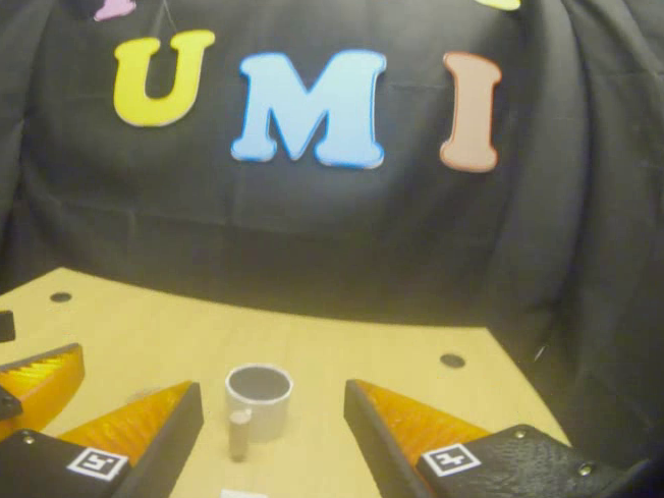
How much greater is the camera distance to point (546, 254) than to point (95, 433)? -> 643 mm.
In this picture, how far from the camera is point (13, 353)? -> 299 mm.
What is the depth separation between point (241, 453) and point (500, 122), the farther of the two? -> 351 mm.
Along the viewing direction, how far away is point (42, 380)? -> 78 mm.
Give me the depth of point (418, 152). -> 660 mm.
how far is it point (241, 453) to point (13, 353) -> 402 mm.
